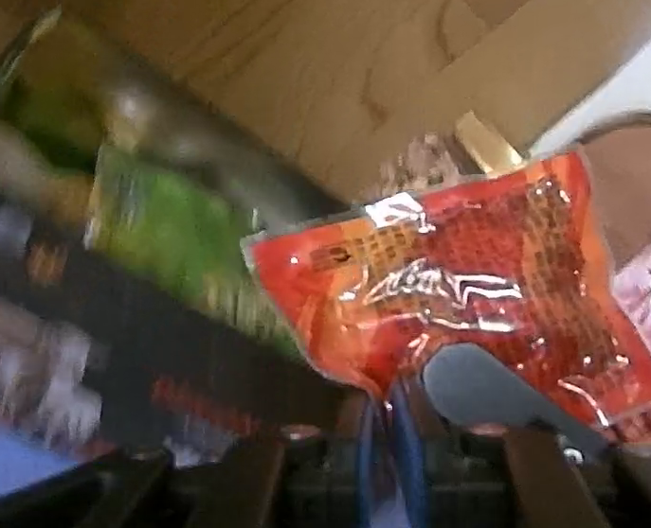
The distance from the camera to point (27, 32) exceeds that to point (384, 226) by 39 millimeters.
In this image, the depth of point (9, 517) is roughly 76 millimeters.
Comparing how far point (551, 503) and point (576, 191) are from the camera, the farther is point (576, 191).
